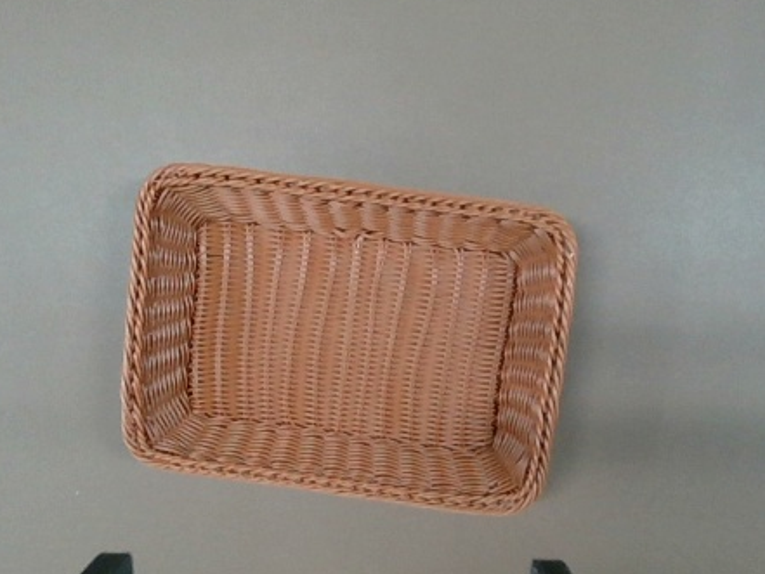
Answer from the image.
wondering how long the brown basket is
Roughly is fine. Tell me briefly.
0.34 m or so.
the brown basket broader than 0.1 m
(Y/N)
Y
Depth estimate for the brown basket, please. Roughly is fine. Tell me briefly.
Maybe 0.58 m.
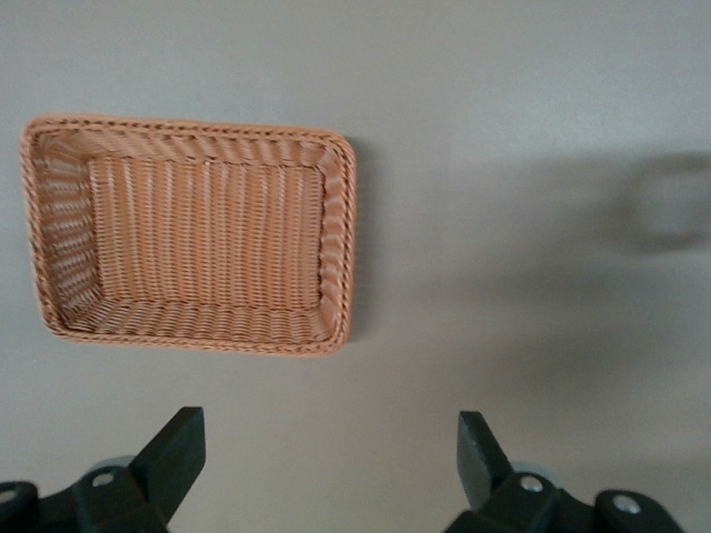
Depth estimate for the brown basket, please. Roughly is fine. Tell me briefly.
Maybe 0.51 m.
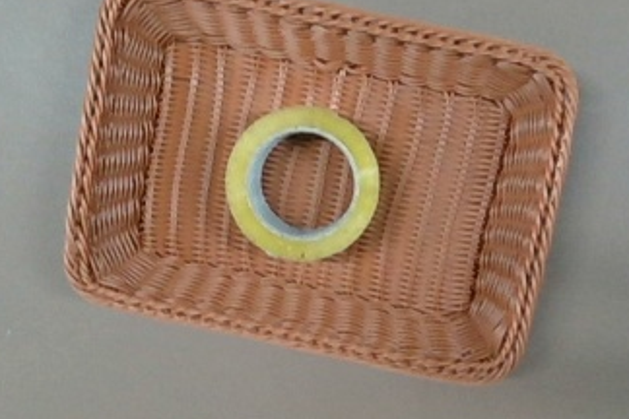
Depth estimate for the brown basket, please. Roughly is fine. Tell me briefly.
Maybe 0.58 m.
